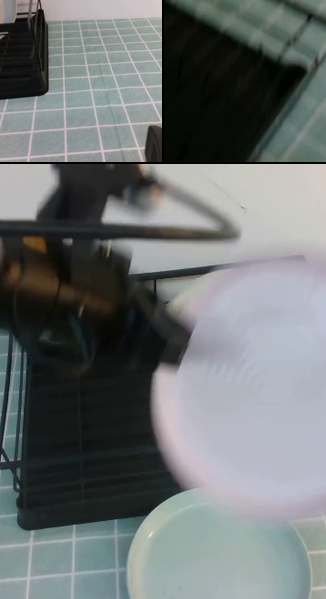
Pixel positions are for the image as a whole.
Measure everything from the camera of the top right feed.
Operator: Please verify whether the lens is less than 10 in from the spot at pixel (235, 154). (Y/N)
Robot: N
Operator: Please verify whether the lens is less than 40 in from the spot at pixel (240, 138). (Y/N)
Robot: Y
Operator: Please verify whether the lens is less than 50 in from the spot at pixel (203, 23). (Y/N)
Robot: Y
Operator: Please verify whether the lens is less than 40 in from the spot at pixel (203, 161). (Y/N)
Robot: Y
Operator: Please verify whether the lens is less than 10 in from the spot at pixel (321, 29). (Y/N)
Robot: N
Operator: Please verify whether the lens is less than 50 in from the spot at pixel (310, 65). (Y/N)
Robot: Y
